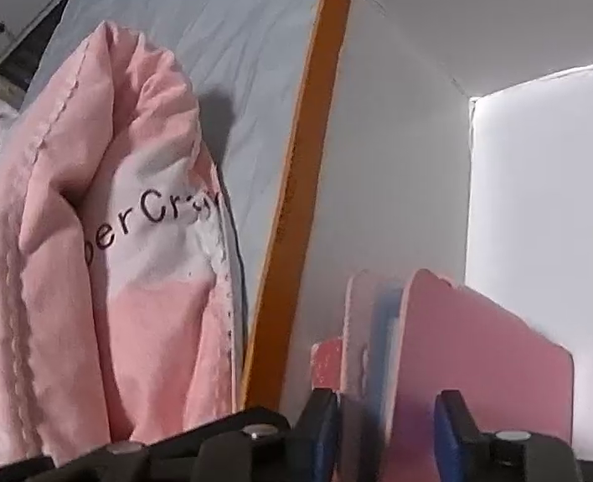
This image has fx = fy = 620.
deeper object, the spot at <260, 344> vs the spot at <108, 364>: spot at <108, 364>
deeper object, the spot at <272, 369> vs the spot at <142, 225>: spot at <142, 225>
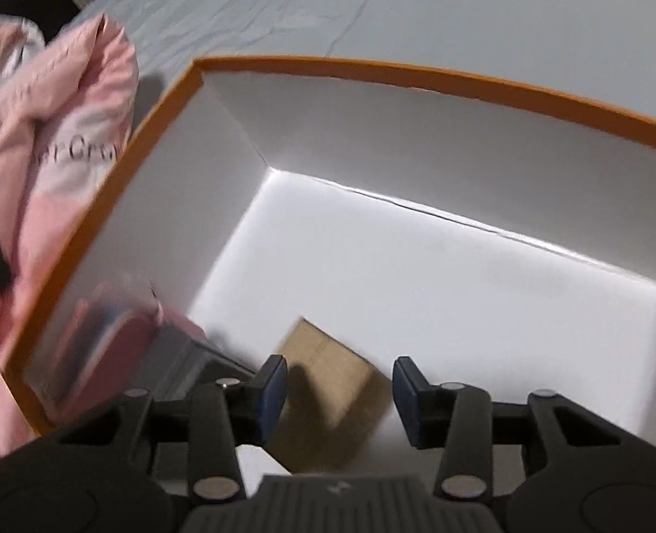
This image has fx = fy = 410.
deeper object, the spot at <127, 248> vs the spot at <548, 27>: spot at <548, 27>
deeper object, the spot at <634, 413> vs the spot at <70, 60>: spot at <70, 60>
